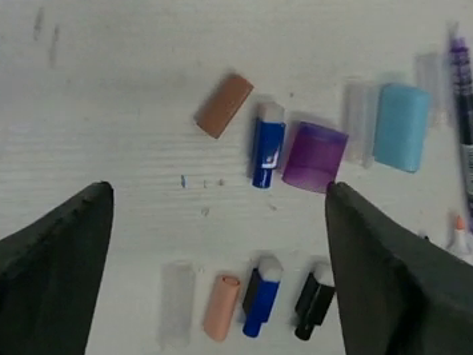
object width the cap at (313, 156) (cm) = 2.5
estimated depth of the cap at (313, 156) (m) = 0.249
